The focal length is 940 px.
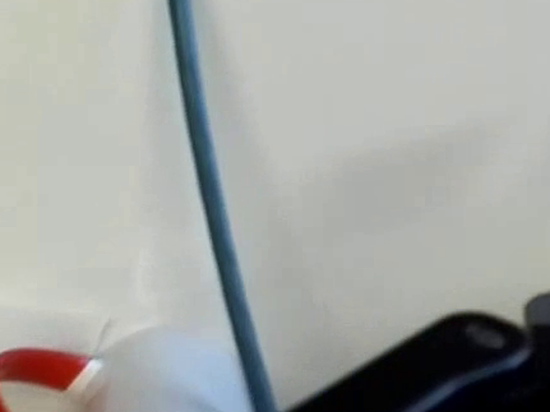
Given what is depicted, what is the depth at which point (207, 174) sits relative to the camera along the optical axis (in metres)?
0.379

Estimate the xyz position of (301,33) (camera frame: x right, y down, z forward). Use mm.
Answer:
(12, -73, 399)

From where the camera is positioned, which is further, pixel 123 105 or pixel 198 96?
pixel 123 105

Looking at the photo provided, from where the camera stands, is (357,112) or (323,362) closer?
(357,112)

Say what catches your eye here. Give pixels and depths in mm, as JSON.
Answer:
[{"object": "counter", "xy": [394, 50], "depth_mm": 403}]

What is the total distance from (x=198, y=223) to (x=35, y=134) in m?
0.076

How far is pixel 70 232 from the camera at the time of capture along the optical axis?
1.388 feet

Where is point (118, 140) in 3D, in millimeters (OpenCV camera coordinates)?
(-64, -28, 411)

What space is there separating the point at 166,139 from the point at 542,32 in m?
0.171

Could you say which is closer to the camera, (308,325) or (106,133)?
(106,133)

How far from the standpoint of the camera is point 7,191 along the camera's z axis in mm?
414

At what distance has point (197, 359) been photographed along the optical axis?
16.88 inches

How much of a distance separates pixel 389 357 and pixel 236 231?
314mm

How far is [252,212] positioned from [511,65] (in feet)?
0.438

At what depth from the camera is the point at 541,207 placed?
0.436m

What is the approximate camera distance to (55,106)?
40.4 cm

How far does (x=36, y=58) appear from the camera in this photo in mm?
397

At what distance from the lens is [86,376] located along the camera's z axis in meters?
0.423
